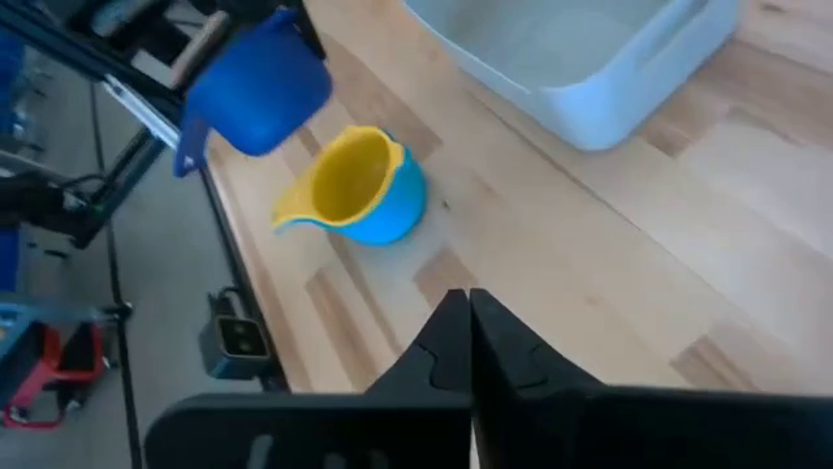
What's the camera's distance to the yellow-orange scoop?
approximately 13.4 inches
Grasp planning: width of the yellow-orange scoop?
approximately 3.9 inches
